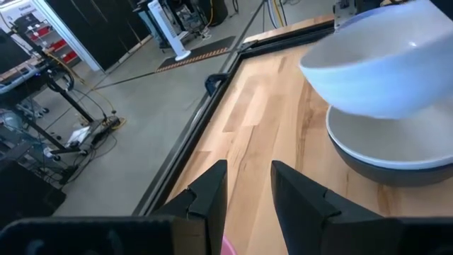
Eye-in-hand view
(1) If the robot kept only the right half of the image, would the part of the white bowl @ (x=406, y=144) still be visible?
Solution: yes
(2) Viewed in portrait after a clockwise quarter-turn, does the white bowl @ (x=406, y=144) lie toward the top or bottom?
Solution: bottom
